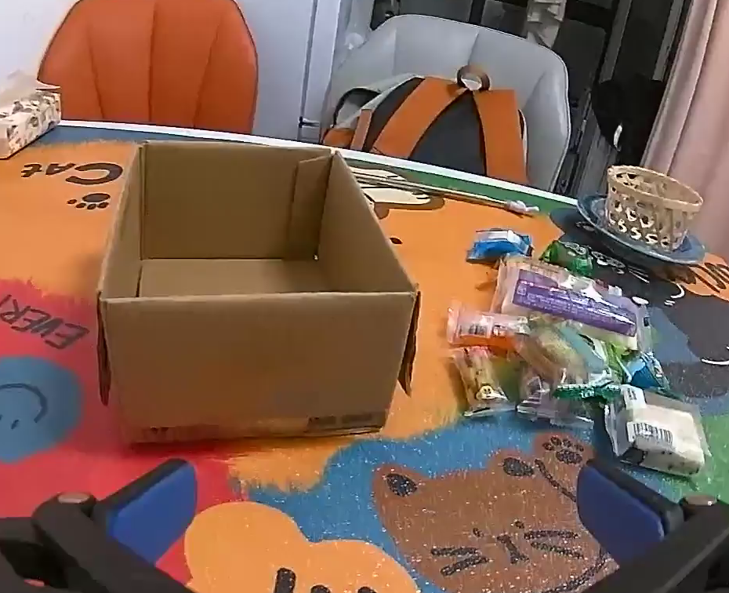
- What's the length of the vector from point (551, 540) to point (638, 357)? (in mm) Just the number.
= 176
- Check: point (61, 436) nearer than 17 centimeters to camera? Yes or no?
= No
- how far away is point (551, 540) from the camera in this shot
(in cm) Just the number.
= 28.6
